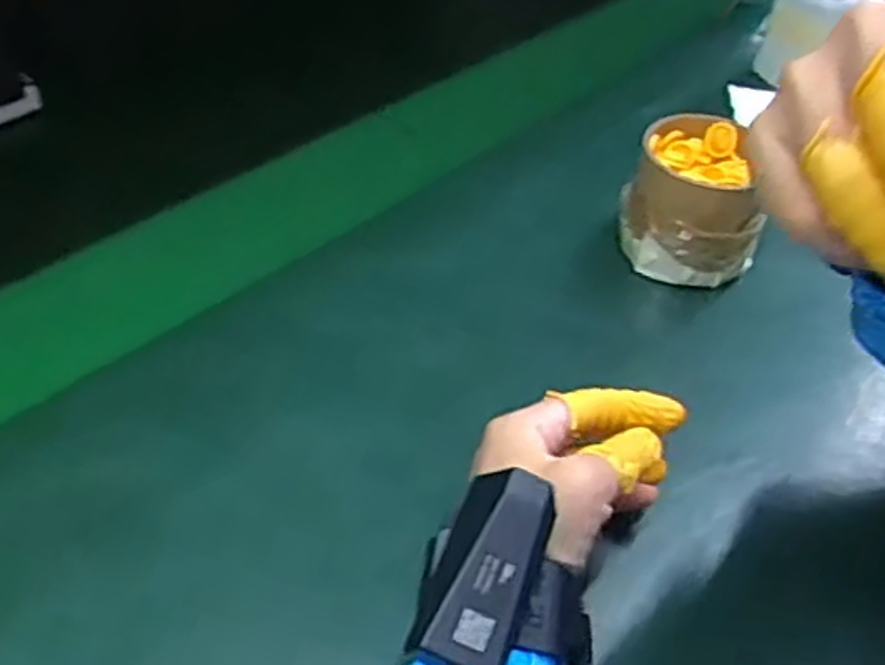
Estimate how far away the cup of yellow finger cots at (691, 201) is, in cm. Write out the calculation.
Endpoints: (691, 113), (693, 287)
True size: about 10.8 cm
Size in the image = sqrt((693 - 691)^2 + (287 - 113)^2) = 174 px
Focal length: about 930 px
Depth = focal length * true size / size in the image = 930 * 10.8 / 174 = 57.7 cm
